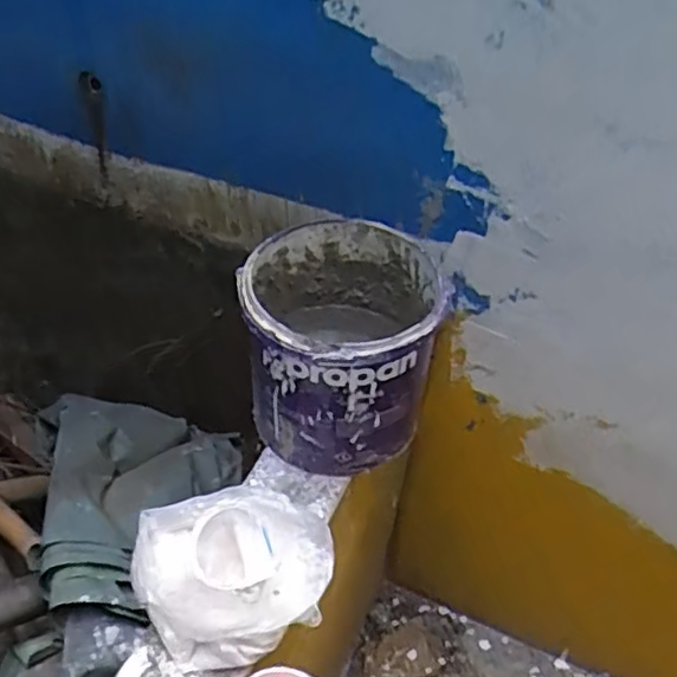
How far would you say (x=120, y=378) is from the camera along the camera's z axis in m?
1.383

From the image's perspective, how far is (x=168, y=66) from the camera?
1.016 meters

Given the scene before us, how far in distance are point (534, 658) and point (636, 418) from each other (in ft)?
2.143

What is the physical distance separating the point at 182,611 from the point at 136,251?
70.9cm

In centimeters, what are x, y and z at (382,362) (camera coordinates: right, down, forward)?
(3.7, 2.0, 59.9)

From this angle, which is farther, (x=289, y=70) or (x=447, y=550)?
(x=447, y=550)

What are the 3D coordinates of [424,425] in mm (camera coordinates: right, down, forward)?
(138, 140, 1149)

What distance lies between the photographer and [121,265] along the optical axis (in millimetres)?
1177

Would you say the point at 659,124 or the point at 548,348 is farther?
the point at 548,348

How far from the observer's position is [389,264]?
0.751m

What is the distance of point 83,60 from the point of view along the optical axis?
94.8cm

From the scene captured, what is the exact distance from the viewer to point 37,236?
1.156 meters

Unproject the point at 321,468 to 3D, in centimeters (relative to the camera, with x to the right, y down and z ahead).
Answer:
(-1.7, 13.0, 71.5)

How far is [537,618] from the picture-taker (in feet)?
4.353

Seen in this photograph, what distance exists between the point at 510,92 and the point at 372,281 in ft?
0.763

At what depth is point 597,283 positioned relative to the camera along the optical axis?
809 mm

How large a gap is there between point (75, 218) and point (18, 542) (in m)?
0.532

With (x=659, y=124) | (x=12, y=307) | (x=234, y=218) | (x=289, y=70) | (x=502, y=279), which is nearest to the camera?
(x=659, y=124)

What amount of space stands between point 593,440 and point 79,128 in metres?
0.908

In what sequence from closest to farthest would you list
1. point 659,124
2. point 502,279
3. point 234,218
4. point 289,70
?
point 659,124, point 502,279, point 234,218, point 289,70

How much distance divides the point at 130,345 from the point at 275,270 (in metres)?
0.694

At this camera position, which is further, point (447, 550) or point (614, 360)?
point (447, 550)

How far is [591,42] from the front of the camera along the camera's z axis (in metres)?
0.625
